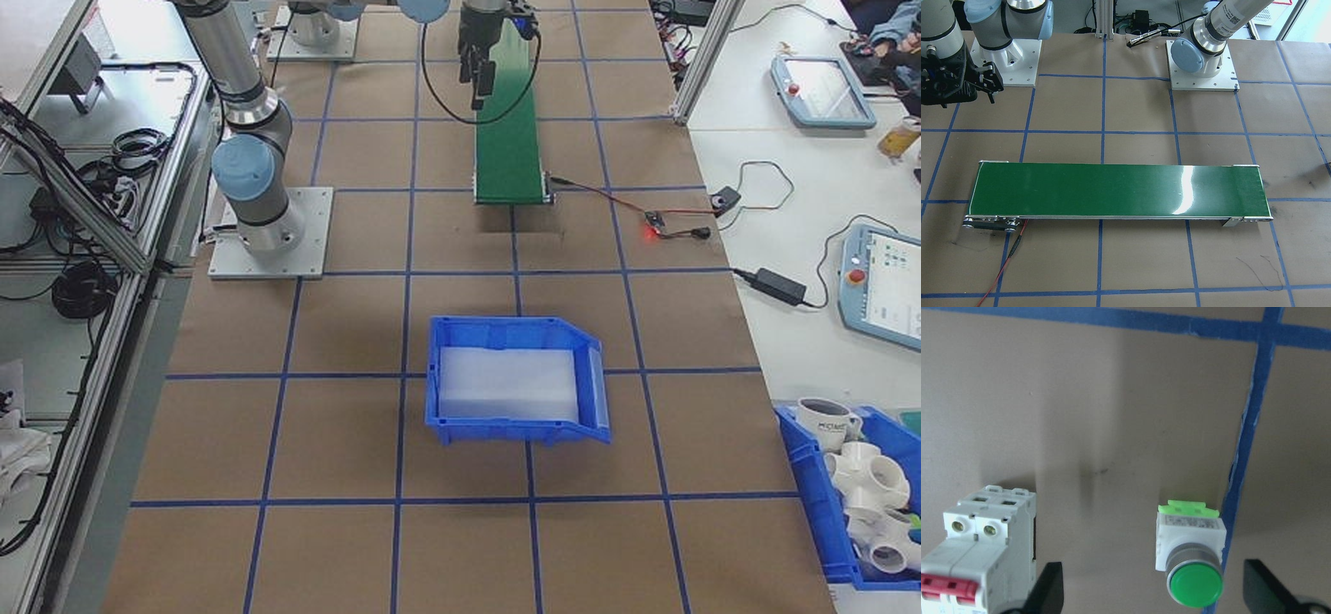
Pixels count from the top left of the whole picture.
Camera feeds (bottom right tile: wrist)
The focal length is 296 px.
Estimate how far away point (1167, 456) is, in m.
0.18
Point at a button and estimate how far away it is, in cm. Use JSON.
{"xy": [1189, 553], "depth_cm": 14.4}
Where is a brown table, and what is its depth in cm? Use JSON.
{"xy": [1113, 404], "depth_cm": 17.5}
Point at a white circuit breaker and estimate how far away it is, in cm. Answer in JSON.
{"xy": [974, 549], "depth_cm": 15.3}
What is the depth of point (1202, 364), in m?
0.17
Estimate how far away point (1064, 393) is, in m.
0.17
